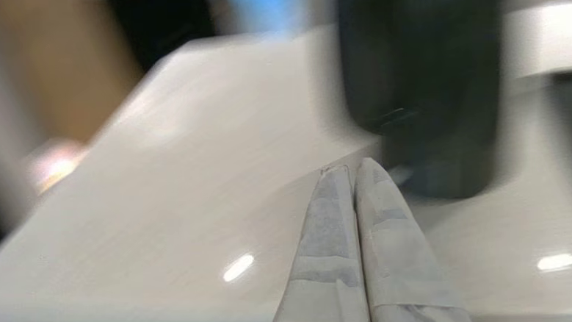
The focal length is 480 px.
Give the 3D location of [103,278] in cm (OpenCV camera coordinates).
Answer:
(-16.5, 10.6, 43.2)

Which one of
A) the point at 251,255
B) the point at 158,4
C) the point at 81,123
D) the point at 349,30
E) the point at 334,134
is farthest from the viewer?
the point at 81,123

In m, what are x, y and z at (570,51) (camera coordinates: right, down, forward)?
(0.362, -0.140, 0.606)

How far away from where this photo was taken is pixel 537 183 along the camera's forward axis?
0.417m

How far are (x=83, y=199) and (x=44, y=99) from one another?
1.770m

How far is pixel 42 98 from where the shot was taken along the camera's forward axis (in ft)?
6.857

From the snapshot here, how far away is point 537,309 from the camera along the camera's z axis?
310mm

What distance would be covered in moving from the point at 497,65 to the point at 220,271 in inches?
10.74

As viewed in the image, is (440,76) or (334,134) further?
(334,134)

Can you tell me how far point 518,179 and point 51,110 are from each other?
2.114 meters

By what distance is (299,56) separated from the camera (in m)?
0.755

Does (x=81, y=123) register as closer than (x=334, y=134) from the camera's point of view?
No

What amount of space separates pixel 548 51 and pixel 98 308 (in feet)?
1.972

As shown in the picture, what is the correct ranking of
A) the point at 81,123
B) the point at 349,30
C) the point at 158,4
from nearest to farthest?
the point at 349,30 → the point at 158,4 → the point at 81,123

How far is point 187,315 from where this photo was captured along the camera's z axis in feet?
1.259

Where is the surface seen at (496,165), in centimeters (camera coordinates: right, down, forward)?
(18.1, 0.4, 40.6)

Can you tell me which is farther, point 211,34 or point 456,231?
point 211,34

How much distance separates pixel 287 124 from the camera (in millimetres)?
587

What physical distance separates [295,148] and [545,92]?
0.288 metres

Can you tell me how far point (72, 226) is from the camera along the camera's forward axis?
0.508 m

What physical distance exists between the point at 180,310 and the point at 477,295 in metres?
0.232

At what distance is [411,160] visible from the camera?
0.406 metres

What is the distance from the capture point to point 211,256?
1.387 feet
